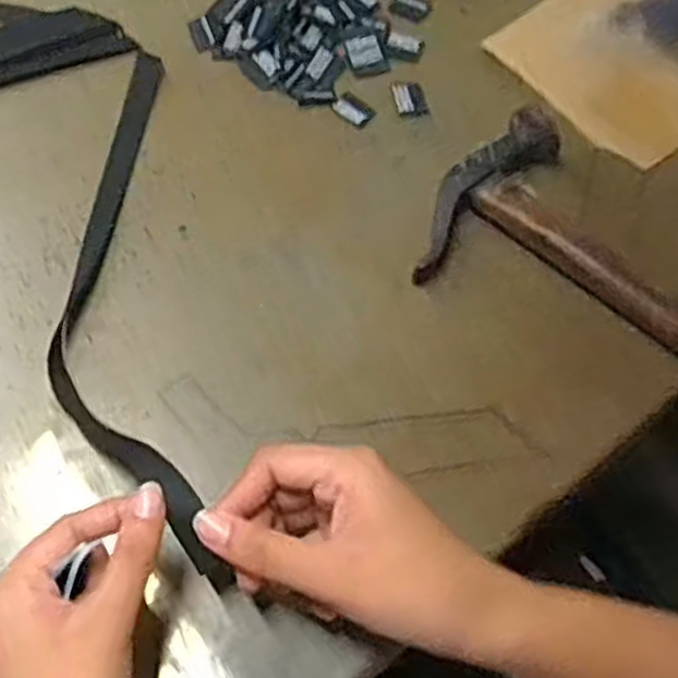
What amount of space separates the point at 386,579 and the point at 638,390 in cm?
19.9

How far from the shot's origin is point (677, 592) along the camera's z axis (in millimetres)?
1063

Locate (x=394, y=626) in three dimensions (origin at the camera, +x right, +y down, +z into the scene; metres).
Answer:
(0.018, 0.110, 0.350)

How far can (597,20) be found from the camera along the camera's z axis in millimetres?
578

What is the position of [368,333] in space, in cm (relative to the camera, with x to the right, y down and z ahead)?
(1.3, -0.5, 48.0)

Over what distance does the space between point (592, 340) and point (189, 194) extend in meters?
0.239

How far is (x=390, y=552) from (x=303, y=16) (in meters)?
0.363

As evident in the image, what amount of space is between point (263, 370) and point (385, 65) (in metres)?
0.223

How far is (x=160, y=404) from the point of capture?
1.478 feet

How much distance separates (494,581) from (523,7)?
0.392 meters

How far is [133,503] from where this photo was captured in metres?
0.356

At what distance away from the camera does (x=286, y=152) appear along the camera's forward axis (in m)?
0.523

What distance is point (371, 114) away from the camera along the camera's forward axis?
0.538 metres

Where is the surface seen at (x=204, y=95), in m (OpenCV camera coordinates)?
(-0.087, -0.156, 0.531)

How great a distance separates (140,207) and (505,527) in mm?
263

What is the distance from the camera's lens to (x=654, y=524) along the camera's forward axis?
1.027 m

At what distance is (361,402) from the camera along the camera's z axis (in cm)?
46.3

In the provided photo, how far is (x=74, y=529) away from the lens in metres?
0.349
